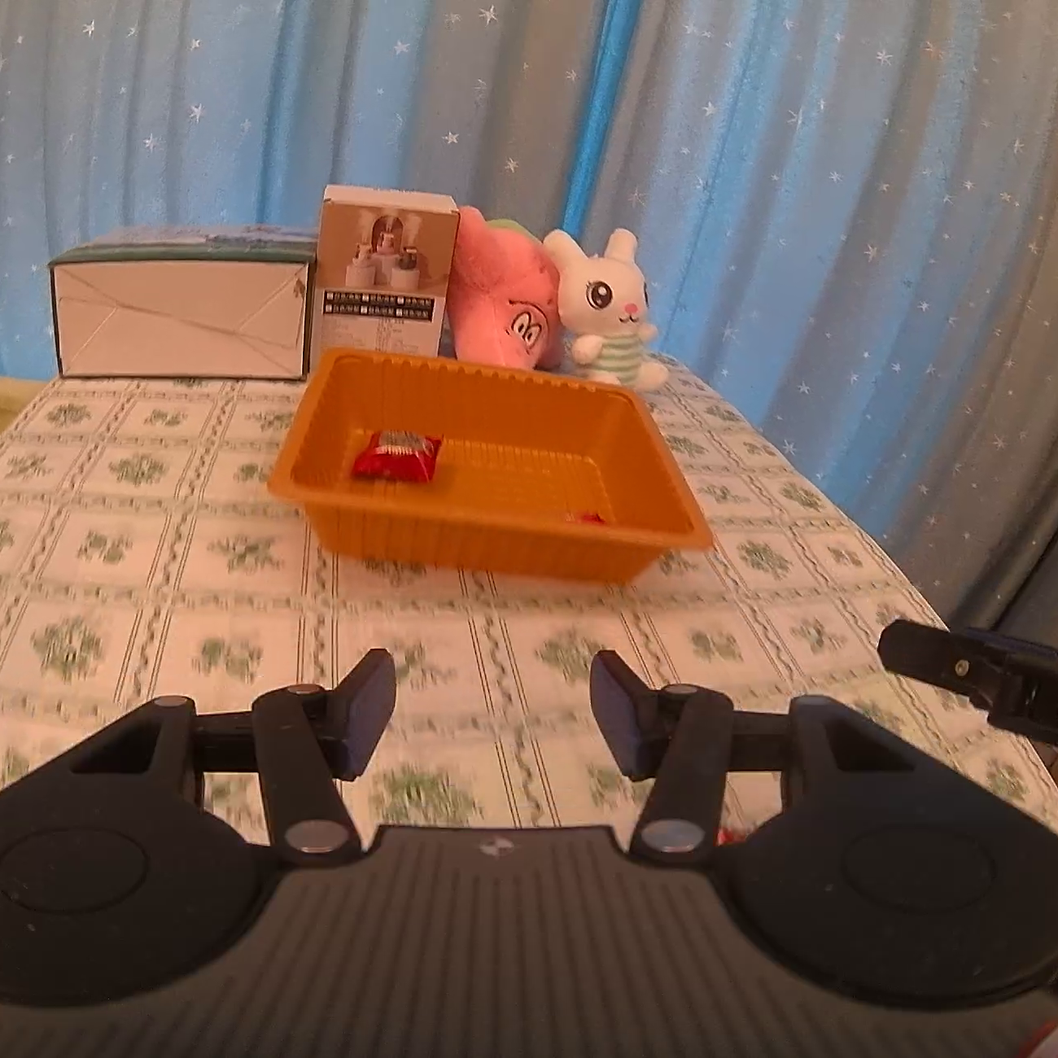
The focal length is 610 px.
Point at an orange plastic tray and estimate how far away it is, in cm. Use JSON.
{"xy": [512, 544], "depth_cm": 36.7}
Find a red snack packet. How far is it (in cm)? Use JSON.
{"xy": [398, 456], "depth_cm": 44.3}
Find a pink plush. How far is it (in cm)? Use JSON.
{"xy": [508, 298], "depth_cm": 60.8}
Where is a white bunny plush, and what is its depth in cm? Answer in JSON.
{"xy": [609, 310], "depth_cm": 59.5}
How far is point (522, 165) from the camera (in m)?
0.686
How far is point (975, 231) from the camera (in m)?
0.710
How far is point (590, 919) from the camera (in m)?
0.048
